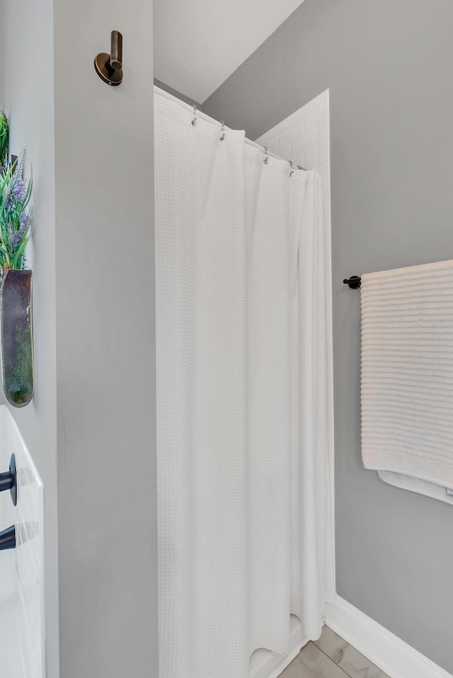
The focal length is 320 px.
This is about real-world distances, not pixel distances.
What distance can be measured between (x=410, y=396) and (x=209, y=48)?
75.9 inches

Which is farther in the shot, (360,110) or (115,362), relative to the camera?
(360,110)

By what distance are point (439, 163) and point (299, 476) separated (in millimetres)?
1169

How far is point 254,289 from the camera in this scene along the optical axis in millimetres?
1115

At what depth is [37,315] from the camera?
1.93 ft

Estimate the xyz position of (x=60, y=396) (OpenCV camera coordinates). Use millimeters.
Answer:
(-244, 86, 476)

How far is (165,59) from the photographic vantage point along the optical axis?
1765 millimetres

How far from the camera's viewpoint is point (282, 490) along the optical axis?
3.64 feet

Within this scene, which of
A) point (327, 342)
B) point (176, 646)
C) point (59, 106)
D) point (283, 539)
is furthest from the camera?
point (327, 342)

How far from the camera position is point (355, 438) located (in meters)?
1.26

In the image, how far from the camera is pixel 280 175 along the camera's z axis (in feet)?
3.84

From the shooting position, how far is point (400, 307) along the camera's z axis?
1060 mm

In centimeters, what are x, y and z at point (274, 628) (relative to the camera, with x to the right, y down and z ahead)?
(17, 101, 110)

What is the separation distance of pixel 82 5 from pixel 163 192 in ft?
1.17

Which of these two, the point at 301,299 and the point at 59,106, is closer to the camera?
the point at 59,106

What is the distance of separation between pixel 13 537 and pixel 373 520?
1199mm

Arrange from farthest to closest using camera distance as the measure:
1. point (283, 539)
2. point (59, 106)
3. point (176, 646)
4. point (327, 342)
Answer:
point (327, 342) → point (283, 539) → point (176, 646) → point (59, 106)

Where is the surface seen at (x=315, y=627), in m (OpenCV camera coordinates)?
(0.34, 1.09, 1.19)

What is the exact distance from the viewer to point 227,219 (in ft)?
3.30

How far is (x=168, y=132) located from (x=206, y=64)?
1352 mm

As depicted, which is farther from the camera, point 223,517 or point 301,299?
point 301,299

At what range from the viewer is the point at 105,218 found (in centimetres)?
53

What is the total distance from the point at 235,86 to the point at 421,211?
4.60 feet
